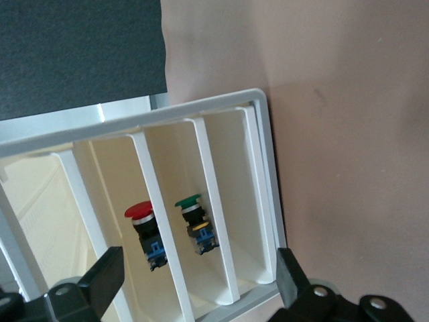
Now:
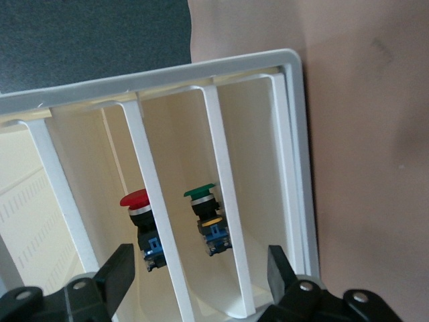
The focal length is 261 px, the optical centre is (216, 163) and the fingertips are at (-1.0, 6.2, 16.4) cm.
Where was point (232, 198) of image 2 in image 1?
[218, 205]
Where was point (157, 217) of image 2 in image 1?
[160, 224]
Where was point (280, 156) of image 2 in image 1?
[253, 169]
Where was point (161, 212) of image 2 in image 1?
[163, 219]
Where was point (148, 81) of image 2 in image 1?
[153, 117]
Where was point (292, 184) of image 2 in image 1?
[264, 191]
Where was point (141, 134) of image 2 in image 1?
[147, 158]
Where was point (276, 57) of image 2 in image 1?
[248, 95]
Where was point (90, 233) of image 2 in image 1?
[106, 240]
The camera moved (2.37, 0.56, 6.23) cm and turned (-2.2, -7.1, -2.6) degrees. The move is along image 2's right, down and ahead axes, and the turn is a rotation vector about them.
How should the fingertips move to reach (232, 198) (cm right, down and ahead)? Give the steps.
Same point in image 1: (218, 205)
Lens distortion: small
Corrected for the turn = (218, 205) rotated by (2.2, 7.1, 2.6) degrees = (249, 196)
Shift in x = 249 - 232 = 17 px
Pixels from centre = 249 - 216 = 33 px
Depth = (focal length × move right - pixels from centre × move ahead) / shift = (261 × 2.37 - 33 × 6.23) / 17 = (618.57 - 205.59) / 17 = 412.98 / 17 = 24.3 cm
Right of the camera = (x - centre x) × depth / focal length = (232 - 216) × 24.3 / 261 = 1.5 cm
Down from the camera = (y - centre y) × depth / focal length = (198 - 163) × 24.3 / 261 = 3.3 cm
Offset = (right, down, depth) - fingertips = (1.5, 3.3, 24.3) - (-1.0, 6.2, 16.4) = (2.5, -2.9, 7.9) cm
Is that point where the fingertips would close? no
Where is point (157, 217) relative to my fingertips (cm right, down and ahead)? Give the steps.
Same point in image 1: (160, 224)
Lens distortion: small
Corrected for the turn = (160, 224) rotated by (2.2, 7.1, 2.6) degrees = (191, 211)
Shift in x = 191 - 157 = 34 px
Pixels from centre = 191 - 216 = -25 px
Depth = (focal length × move right - pixels from centre × move ahead) / shift = (261 × 2.37 - (-25) × 6.23) / 34 = (618.57 - (-155.75)) / 34 = 774.32 / 34 = 22.8 cm
Right of the camera = (x - centre x) × depth / focal length = (157 - 216) × 22.8 / 261 = -5.2 cm
Down from the camera = (y - centre y) × depth / focal length = (217 - 163) × 22.8 / 261 = 4.7 cm
Offset = (right, down, depth) - fingertips = (-5.2, 4.7, 22.8) - (-1.0, 6.2, 16.4) = (-4.2, -1.5, 6.4) cm
Is that point where the fingertips would close? no
